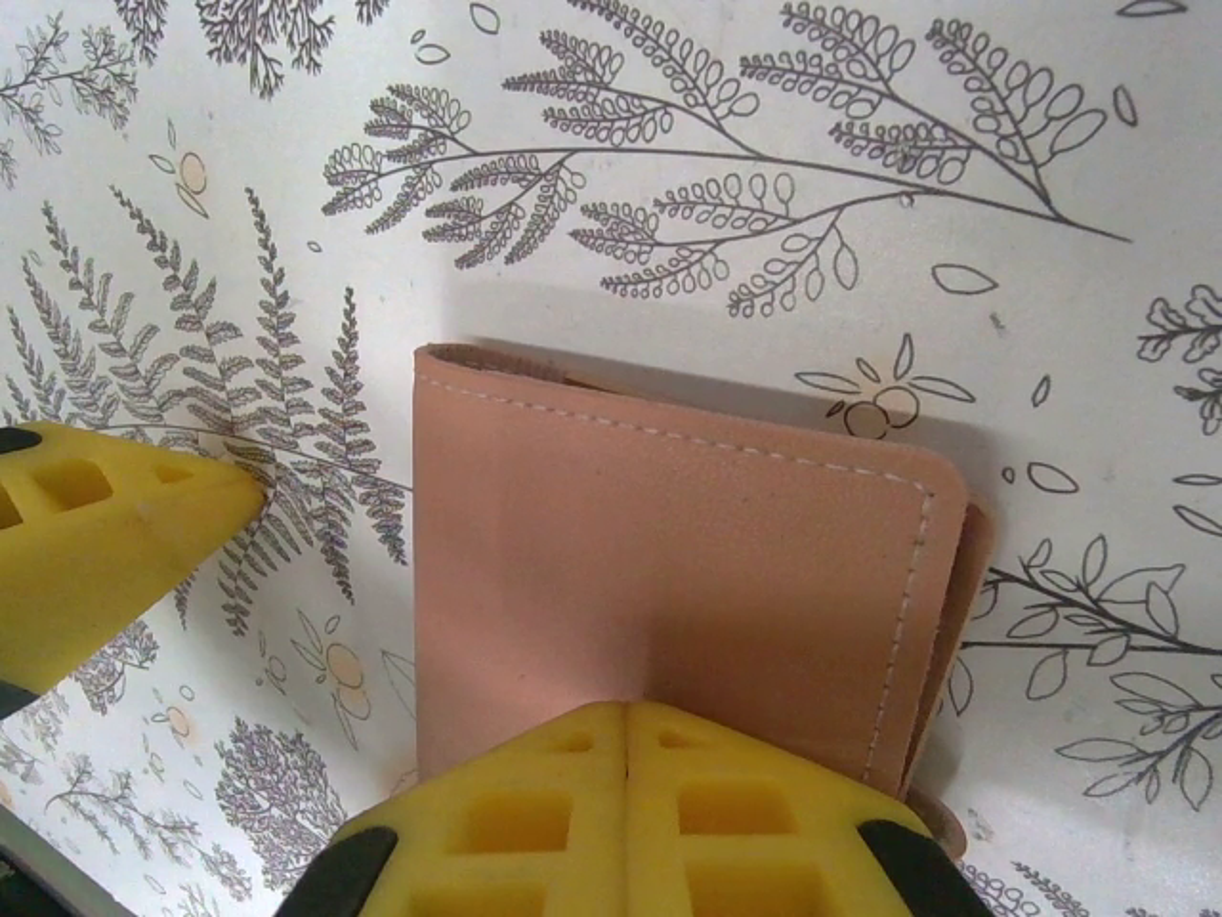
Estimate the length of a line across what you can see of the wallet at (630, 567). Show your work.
True size ≈ 7.8 cm
Edges: (415, 559), (978, 582)
Size in the image = sqrt((978 - 415)^2 + (582 - 559)^2) = 563 px
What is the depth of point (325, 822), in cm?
17.5
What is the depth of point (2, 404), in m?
0.202
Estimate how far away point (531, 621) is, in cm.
10.5
